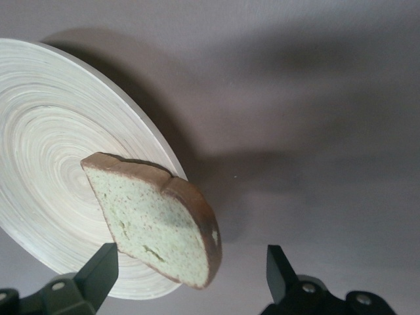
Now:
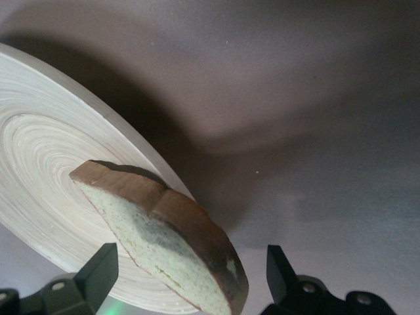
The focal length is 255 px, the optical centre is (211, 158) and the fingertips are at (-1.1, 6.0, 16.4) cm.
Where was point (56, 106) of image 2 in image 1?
[88, 104]
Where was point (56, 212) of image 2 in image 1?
[42, 199]
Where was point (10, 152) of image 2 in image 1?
[18, 137]
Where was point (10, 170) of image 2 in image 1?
[10, 153]
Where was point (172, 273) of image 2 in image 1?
[161, 247]
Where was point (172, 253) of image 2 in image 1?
[170, 225]
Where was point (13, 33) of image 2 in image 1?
[61, 43]
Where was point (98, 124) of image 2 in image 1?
[124, 122]
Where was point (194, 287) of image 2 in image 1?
[180, 257]
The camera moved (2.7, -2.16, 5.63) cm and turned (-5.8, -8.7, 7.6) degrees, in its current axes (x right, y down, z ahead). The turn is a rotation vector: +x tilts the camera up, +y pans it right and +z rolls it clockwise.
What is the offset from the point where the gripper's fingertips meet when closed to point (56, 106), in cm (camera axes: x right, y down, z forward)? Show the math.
In image 1: (88, 104)
Lens distortion: small
With the camera's turn undone = (88, 104) rotated by (5.8, 8.7, -7.6) degrees = (123, 94)
Parallax in x = 123 - 56 = 67 px
Pixels from centre = 123 - 211 = -88 px
Depth = (focal length × move right - pixels from centre × move ahead) / parallax = (255 × 2.7 - (-88) × 5.63) / 67 = (688.5 - (-495.44)) / 67 = 1183.94 / 67 = 17.7 cm
Right of the camera ≈ -11.0 cm
Down from the camera ≈ -3.6 cm
From the fingertips = (right, down, depth) - fingertips = (-11.0, -3.6, 17.7) - (-1.1, 6.0, 16.4) = (-9.9, -9.6, 1.3) cm
Between the fingers? no
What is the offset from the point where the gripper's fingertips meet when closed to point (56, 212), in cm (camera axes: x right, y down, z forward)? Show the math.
In image 1: (42, 199)
Lens distortion: small
With the camera's turn undone = (42, 199) rotated by (5.8, 8.7, -7.6) degrees = (99, 188)
Parallax in x = 99 - 56 = 43 px
Pixels from centre = 99 - 211 = -112 px
Depth = (focal length × move right - pixels from centre × move ahead) / parallax = (255 × 2.7 - (-112) × 5.63) / 43 = (688.5 - (-630.56)) / 43 = 1319.06 / 43 = 30.7 cm
Right of the camera ≈ -18.9 cm
Down from the camera ≈ 6.6 cm
From the fingertips = (right, down, depth) - fingertips = (-18.9, 6.6, 30.7) - (-1.1, 6.0, 16.4) = (-17.8, 0.6, 14.3) cm
Between the fingers? no
